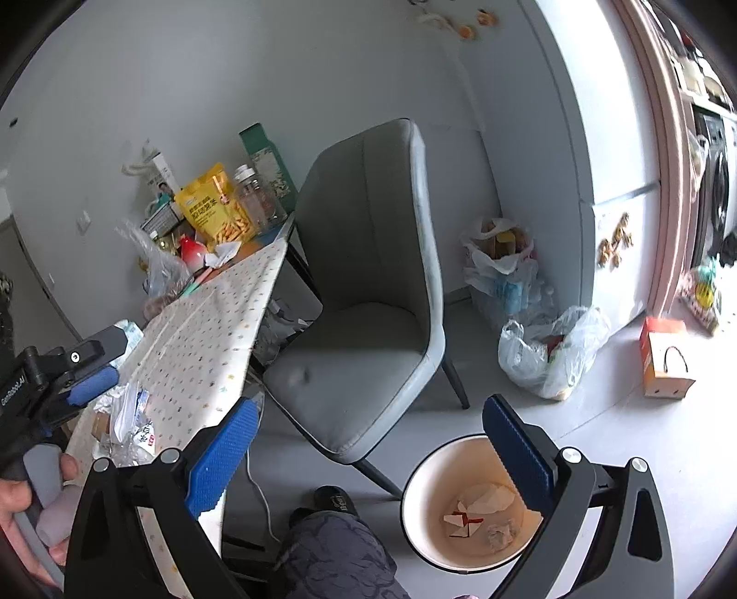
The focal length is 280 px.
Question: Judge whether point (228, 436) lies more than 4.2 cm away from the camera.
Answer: yes

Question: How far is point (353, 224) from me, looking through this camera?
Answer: around 71.4 cm

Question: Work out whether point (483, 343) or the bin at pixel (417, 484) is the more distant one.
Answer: point (483, 343)

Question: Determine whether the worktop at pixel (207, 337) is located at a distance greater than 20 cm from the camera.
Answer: yes

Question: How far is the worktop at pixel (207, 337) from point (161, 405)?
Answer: around 13.1 cm

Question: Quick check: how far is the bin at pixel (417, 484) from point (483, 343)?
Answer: around 77.1 cm

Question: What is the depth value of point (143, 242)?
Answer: around 65.0 cm

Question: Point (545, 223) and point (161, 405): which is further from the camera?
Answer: point (545, 223)

